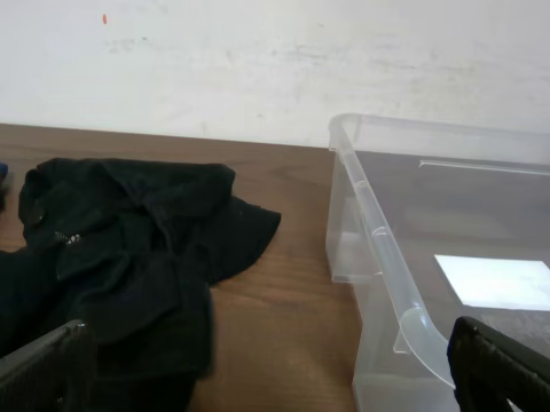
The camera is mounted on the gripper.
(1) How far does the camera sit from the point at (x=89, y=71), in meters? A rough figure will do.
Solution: Estimated at 0.55 m.
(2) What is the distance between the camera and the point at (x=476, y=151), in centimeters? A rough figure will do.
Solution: It's about 37 cm away.
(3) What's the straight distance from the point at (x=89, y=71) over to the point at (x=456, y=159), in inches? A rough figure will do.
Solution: I get 20 in.
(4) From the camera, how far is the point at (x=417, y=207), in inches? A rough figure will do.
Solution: 16 in, roughly.
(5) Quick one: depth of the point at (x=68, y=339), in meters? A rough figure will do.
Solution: 0.09 m.
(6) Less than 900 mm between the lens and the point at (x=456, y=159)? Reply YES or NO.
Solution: YES
